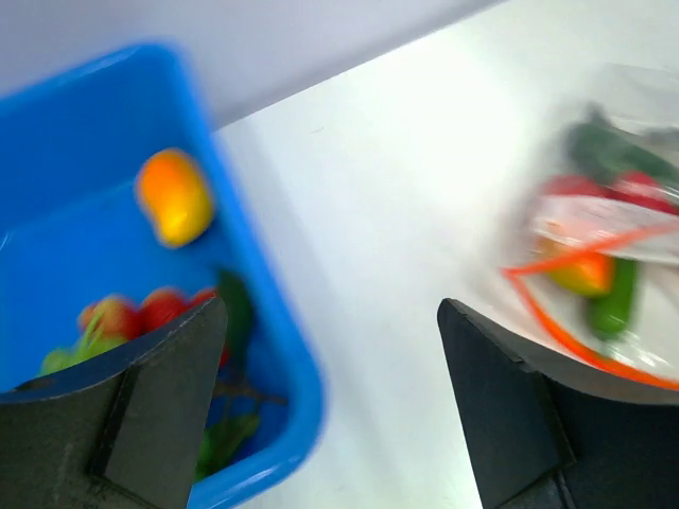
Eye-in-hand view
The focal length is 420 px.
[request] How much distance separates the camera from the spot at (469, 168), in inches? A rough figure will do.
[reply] 16 inches
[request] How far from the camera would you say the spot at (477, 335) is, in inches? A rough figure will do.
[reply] 4 inches
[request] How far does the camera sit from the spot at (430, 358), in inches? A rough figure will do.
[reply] 13 inches
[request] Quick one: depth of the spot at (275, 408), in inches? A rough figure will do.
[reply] 13 inches
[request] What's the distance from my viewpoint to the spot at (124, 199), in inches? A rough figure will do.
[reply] 18 inches
